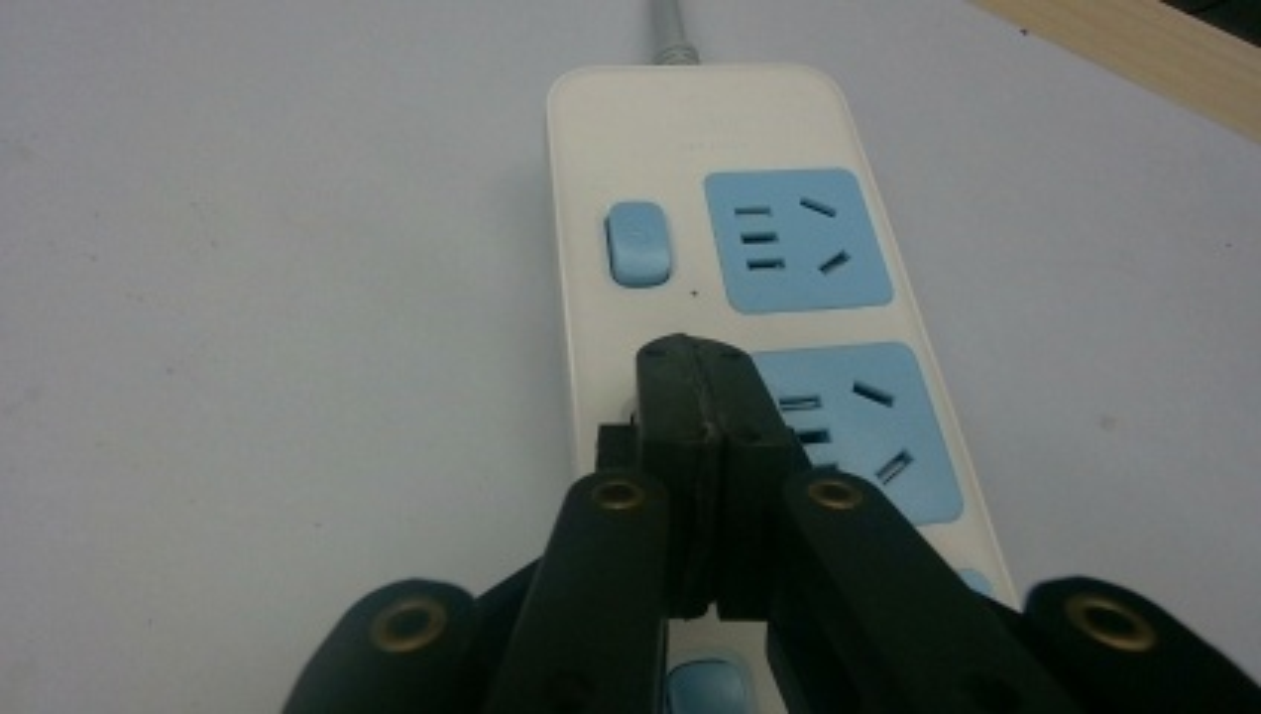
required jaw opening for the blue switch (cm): 1.2
